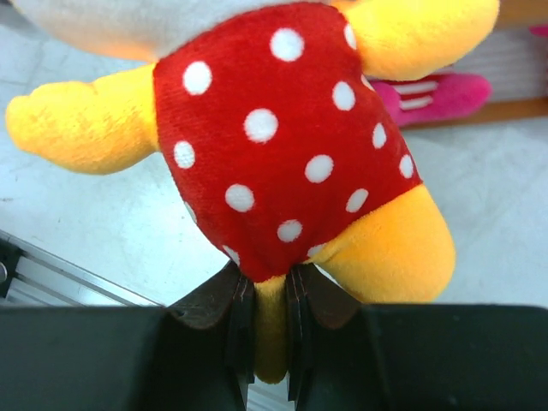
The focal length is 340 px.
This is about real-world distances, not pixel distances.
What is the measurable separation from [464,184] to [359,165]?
314 millimetres

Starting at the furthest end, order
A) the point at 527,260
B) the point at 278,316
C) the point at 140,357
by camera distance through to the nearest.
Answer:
1. the point at 527,260
2. the point at 278,316
3. the point at 140,357

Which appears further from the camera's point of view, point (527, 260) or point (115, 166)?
point (527, 260)

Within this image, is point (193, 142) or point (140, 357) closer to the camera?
point (140, 357)

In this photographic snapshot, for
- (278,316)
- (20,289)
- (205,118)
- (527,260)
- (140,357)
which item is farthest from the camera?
(20,289)

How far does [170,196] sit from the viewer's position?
38.3 centimetres

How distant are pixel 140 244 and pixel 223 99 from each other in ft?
1.134

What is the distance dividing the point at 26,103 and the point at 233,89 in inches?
2.21

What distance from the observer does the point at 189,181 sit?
0.300 feet

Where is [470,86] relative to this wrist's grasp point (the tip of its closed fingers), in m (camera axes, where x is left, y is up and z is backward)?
(-0.160, 0.113, -0.116)

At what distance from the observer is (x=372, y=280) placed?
0.106m

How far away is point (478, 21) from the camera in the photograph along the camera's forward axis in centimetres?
8.7

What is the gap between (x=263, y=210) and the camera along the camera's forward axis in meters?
0.093

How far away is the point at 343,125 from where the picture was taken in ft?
0.295

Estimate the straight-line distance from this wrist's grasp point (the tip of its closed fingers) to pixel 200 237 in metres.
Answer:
0.248

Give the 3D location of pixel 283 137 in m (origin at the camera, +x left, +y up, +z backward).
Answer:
(-0.003, 0.017, -0.086)

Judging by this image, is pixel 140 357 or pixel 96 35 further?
pixel 96 35

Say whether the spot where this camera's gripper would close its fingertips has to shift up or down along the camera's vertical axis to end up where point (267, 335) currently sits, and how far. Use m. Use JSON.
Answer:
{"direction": "down", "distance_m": 0.023}

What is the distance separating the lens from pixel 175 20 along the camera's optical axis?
3.23 inches

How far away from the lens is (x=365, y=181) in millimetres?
98

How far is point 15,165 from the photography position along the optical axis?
0.398 meters

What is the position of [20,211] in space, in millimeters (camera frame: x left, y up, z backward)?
(303, -8, -401)

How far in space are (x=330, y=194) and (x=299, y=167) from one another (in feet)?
0.044

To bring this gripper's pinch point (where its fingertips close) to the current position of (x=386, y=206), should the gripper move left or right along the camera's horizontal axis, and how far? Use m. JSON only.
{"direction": "right", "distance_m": 0.038}

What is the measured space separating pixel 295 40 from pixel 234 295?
66mm

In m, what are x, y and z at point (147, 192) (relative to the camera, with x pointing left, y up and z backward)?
(0.143, 0.014, -0.385)

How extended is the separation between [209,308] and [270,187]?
0.034 meters
